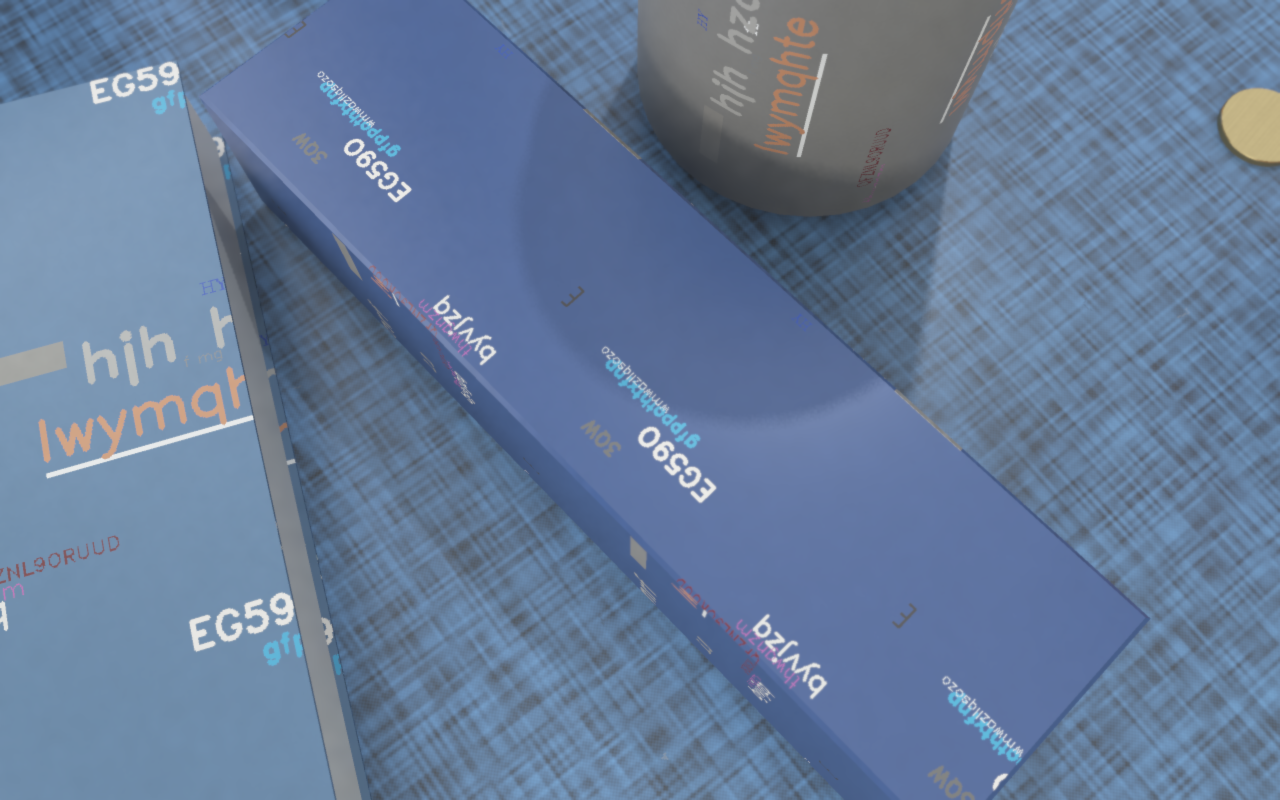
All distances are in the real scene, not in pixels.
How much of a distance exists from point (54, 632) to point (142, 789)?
29mm

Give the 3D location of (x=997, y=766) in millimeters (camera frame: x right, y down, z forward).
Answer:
(51, 52, 166)

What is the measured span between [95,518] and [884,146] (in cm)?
15.0

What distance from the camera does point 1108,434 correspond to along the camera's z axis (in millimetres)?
223

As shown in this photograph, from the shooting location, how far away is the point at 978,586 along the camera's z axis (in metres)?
0.175

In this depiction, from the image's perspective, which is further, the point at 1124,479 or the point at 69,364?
the point at 1124,479

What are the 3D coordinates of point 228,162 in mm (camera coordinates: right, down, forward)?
(-85, -49, 241)

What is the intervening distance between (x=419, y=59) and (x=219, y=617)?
10.1 centimetres

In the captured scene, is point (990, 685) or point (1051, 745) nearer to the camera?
point (990, 685)

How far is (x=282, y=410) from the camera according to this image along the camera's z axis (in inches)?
8.77

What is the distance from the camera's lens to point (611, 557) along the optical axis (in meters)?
0.211

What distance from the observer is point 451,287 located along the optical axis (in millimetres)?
190

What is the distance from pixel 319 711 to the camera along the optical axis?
0.188 metres

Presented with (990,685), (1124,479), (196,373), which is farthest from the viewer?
(1124,479)

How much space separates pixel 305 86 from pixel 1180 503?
178 mm

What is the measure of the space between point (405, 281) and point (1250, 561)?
0.530ft

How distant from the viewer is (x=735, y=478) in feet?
0.590

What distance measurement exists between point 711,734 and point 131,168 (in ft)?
0.478

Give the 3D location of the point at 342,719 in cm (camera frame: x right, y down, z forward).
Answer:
(-5.2, 5.6, 20.3)

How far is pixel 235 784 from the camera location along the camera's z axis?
17.6 centimetres

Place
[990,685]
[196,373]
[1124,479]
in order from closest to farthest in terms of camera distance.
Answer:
[990,685]
[196,373]
[1124,479]

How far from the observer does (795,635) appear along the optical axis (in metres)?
0.172

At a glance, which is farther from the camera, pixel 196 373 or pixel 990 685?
pixel 196 373
